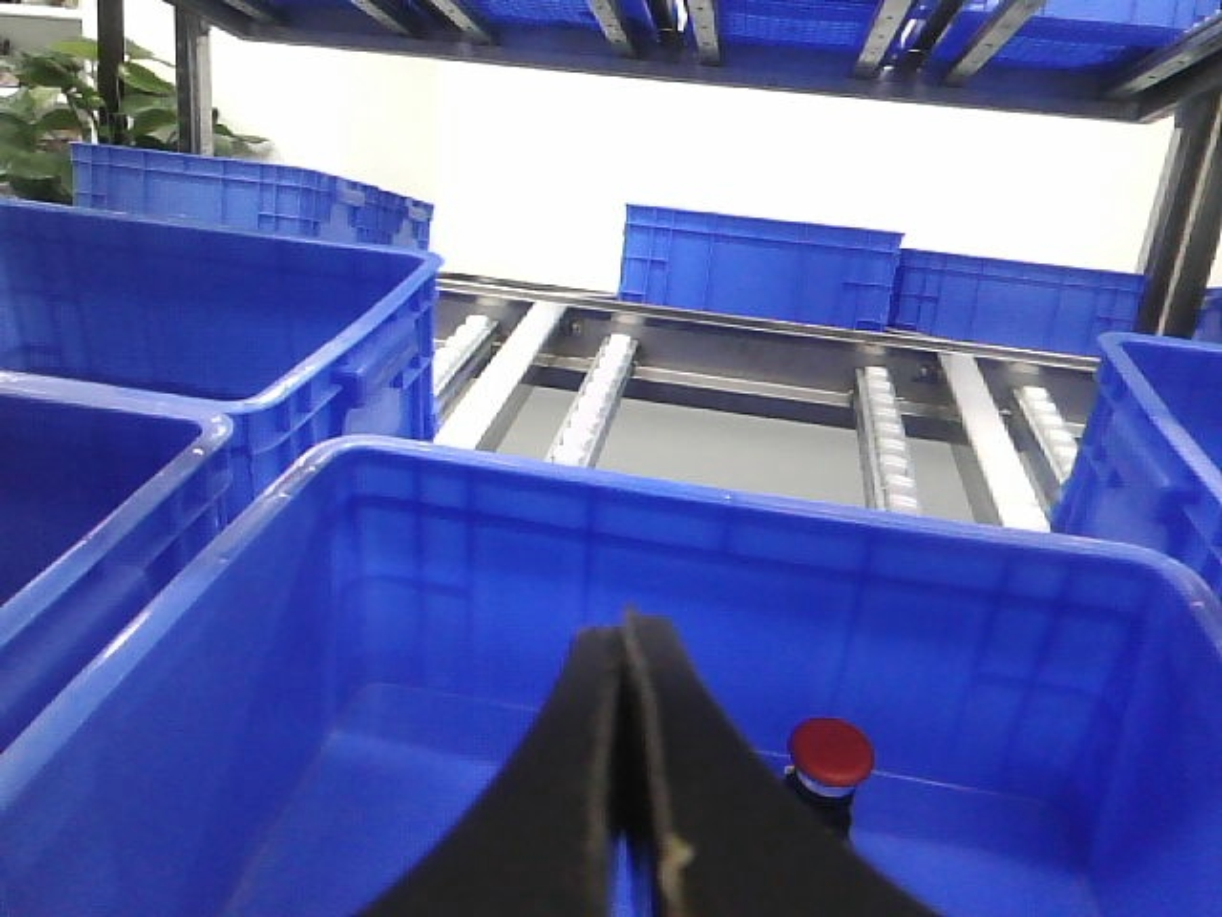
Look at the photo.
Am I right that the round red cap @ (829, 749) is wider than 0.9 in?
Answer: Yes
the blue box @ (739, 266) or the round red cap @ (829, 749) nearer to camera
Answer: The round red cap
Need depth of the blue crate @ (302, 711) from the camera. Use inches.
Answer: 19.1 in
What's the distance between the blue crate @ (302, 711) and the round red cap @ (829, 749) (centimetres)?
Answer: 26.4 cm
